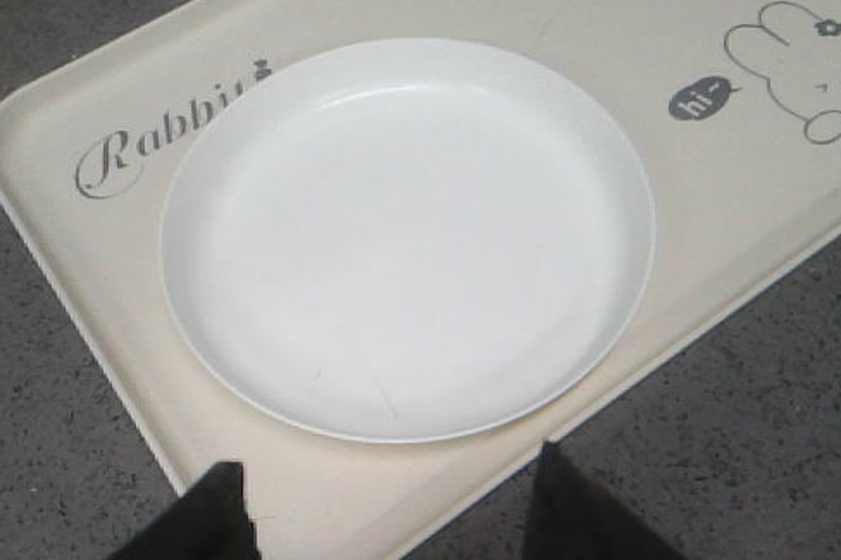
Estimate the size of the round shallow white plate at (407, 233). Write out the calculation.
True size ≈ 18.2 cm
Opposite edges: (162, 240), (654, 240)
Apparent size = 654 - 162 = 492 px
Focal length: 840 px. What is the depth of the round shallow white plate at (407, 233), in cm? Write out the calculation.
Depth = focal length × true size / apparent size = 840 × 18.2 / 492 = 31.1 cm
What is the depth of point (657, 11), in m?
0.382
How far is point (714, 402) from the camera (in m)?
0.289
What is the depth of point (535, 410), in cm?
29.2
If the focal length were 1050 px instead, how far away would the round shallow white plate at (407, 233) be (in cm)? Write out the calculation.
Depth = focal length × true size / apparent size = 1050 × 18.2 / 492 = 38.8 cm
